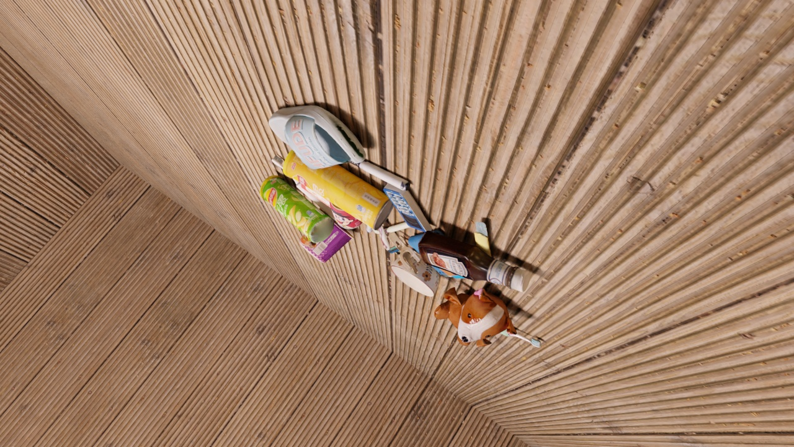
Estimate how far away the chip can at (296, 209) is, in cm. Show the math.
Opposite edges: (262, 181), (328, 236)
True size parallel to the image plane ≈ 20.4 cm
Size in pixels = sqrt((328 - 262)^2 + (236 - 181)^2) = 86 px
Focal length ≈ 570 px
Depth = focal length * true size / size in pixels = 570 * 20.4 / 86 = 135.2 cm
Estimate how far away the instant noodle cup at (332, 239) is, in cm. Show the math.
Opposite edges: (309, 254), (340, 226)
True size parallel to the image plane ≈ 10.1 cm
Size in pixels = sqrt((340 - 309)^2 + (254 - 226)^2) = 42 px
Depth = focal length * true size / size in pixels = 570 * 10.1 / 42 = 137.1 cm
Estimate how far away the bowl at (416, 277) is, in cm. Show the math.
Opposite edges: (391, 262), (437, 287)
True size parallel to the image plane ≈ 11.4 cm
Size in pixels = sqrt((437 - 391)^2 + (287 - 262)^2) = 52 px
Depth = focal length * true size / size in pixels = 570 * 11.4 / 52 = 125.0 cm
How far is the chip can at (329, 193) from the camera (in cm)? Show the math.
Opposite edges: (284, 157), (388, 217)
True size parallel to the image plane ≈ 22.4 cm
Size in pixels = sqrt((388 - 284)^2 + (217 - 157)^2) = 120 px
Depth = focal length * true size / size in pixels = 570 * 22.4 / 120 = 106.4 cm
